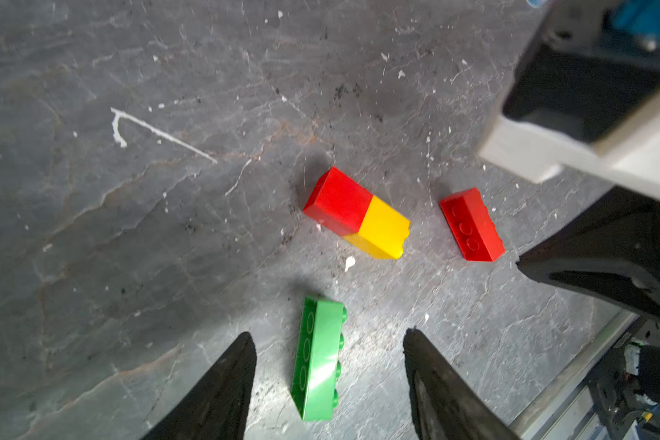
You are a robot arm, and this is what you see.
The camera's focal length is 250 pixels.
Compared with the fingertips, the long green lego brick @ (x=318, y=367) sits off to the side by 0.3 inches to the left.
The approach depth from the fingertips to the wider red studded brick @ (x=464, y=209) is about 5.8 inches.
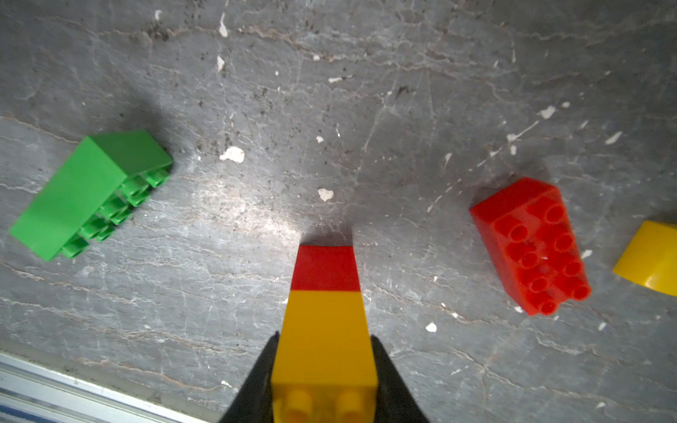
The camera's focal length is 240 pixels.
Compared with the fingertips, the wider red studded brick @ (x=520, y=218) sits off to the side by 3.5 inches to the right.
The approach depth from the fingertips to the wider red studded brick @ (x=520, y=218) is about 1.3 inches.
